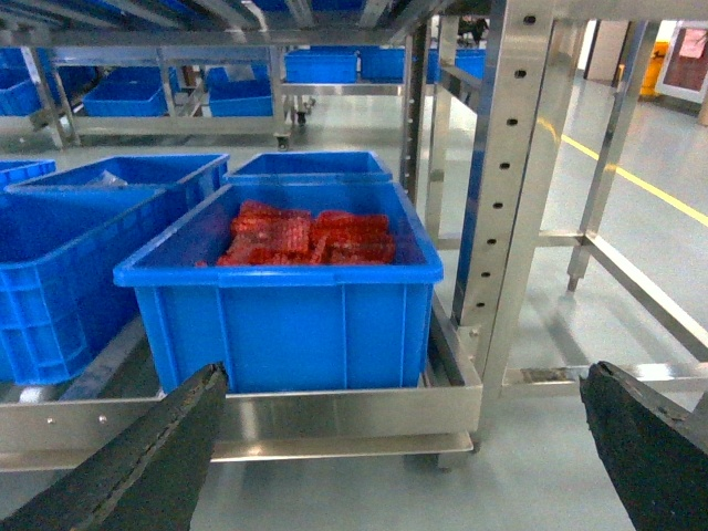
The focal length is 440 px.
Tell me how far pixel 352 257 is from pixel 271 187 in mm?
244

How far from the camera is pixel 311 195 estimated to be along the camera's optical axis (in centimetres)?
89.2

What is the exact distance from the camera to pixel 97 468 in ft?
0.217

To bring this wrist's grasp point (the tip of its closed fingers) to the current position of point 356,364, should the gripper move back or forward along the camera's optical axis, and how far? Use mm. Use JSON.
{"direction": "forward", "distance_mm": 416}

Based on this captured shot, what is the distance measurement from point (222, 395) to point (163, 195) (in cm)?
84.2

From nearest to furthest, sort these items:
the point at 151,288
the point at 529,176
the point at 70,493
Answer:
1. the point at 70,493
2. the point at 151,288
3. the point at 529,176

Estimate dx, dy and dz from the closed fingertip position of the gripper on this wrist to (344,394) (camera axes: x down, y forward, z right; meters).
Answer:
(0.113, 0.407, -0.028)

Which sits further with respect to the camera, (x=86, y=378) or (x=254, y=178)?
(x=254, y=178)

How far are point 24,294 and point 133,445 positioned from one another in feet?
1.806

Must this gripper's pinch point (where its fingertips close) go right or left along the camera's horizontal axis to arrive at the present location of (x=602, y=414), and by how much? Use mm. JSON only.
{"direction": "right", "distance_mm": 42}

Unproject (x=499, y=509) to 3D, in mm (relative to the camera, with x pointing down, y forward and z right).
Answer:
(403, 760, 237)

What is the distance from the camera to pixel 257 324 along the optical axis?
1.600ft

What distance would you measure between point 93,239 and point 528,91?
0.571 meters

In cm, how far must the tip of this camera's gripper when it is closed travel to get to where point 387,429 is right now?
46.4

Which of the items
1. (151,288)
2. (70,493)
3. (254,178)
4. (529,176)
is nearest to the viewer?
(70,493)

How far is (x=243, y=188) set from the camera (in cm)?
88.3

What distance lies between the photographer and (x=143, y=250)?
1.688 feet

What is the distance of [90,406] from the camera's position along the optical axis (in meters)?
0.495

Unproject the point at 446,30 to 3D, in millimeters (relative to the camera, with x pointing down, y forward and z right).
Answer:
(-530, 955, 183)

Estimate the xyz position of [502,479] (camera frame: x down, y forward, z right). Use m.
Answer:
(0.374, 0.809, 0.258)

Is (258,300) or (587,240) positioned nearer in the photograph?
(258,300)

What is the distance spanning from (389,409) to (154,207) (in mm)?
572

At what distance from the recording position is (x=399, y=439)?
0.551 meters

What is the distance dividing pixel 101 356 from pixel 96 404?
93 mm

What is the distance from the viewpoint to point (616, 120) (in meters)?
1.100

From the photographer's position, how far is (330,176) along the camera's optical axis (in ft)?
2.962

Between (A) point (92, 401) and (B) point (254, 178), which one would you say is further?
(B) point (254, 178)
